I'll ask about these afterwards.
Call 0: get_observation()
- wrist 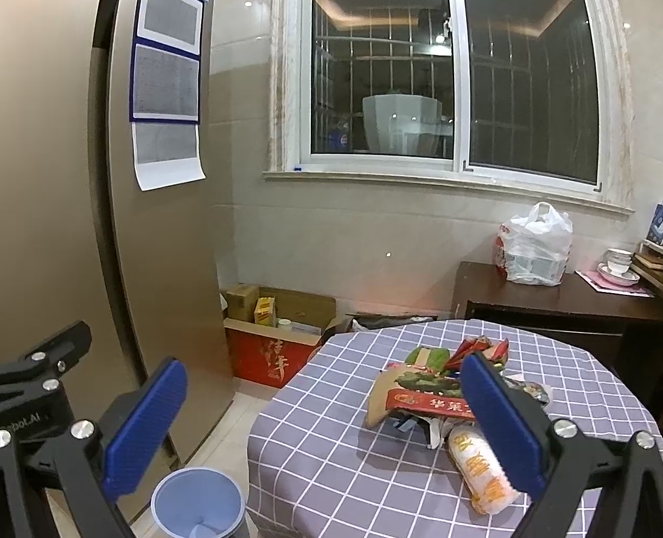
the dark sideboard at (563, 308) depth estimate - 81.9 cm
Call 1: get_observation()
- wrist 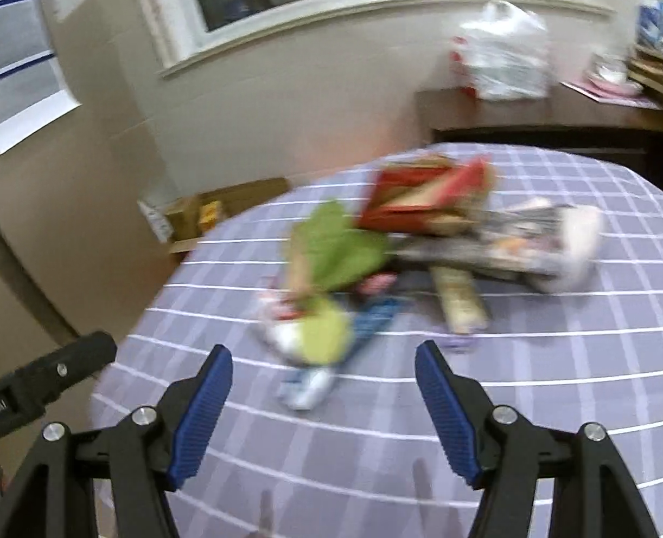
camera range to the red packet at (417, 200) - 19.0 cm
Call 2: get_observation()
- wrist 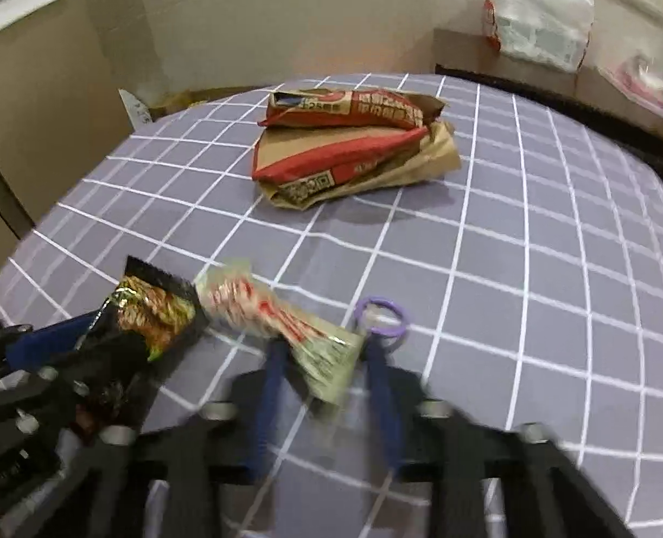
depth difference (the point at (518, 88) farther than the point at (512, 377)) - 35.5 cm
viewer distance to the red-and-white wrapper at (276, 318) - 12.3 cm
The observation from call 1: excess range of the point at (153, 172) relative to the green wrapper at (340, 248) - 100.9 cm
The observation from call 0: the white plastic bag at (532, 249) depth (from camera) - 96.0 cm
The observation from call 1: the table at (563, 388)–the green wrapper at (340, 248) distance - 16.4 cm
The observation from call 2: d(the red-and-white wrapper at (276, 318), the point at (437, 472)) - 8.1 cm
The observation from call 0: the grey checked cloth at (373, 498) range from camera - 27.7 cm
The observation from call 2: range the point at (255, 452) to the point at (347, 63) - 107.9 cm
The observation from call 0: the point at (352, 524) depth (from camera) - 24.6 cm
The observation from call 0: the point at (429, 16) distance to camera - 109.0 cm
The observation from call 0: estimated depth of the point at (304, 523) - 24.9 cm
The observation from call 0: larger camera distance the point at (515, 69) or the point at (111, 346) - the point at (515, 69)
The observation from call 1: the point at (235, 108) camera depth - 102.7 cm
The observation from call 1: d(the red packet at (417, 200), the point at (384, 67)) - 90.6 cm
